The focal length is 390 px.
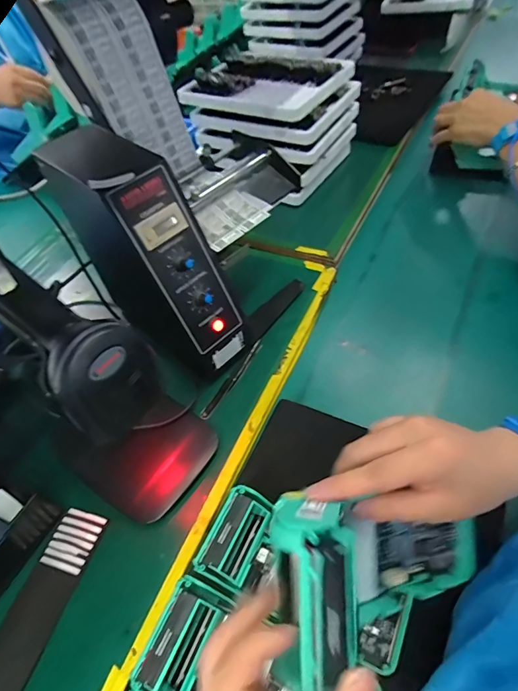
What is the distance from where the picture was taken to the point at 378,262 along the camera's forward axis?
593 mm

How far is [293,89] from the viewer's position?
0.615m

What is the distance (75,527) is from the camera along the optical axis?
37.1 centimetres

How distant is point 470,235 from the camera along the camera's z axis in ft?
2.041

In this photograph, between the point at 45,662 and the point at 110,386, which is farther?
the point at 45,662

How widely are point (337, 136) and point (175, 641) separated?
2.313 feet

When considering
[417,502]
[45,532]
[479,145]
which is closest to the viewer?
[417,502]

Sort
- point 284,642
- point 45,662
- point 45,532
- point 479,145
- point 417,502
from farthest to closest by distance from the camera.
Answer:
point 479,145
point 45,532
point 45,662
point 417,502
point 284,642

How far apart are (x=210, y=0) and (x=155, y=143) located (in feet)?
6.104

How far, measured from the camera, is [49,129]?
71.5cm

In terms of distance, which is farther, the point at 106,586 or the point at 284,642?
the point at 106,586

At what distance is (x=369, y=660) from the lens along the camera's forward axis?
286 mm

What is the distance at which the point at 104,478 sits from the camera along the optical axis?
1.260ft

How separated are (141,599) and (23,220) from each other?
25.54 inches

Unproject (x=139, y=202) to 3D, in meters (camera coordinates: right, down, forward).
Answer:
(-0.105, -0.124, 0.357)

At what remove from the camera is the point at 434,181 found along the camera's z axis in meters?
0.704

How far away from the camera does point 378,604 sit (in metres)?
0.230

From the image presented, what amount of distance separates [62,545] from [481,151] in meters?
0.806

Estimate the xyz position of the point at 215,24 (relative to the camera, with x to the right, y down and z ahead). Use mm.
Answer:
(-95, -704, 929)

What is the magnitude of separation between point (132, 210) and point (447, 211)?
520 mm

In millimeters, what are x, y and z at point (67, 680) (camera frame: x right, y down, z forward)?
(-156, 274, 302)

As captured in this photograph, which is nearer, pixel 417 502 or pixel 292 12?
pixel 417 502

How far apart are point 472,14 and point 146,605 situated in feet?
3.960
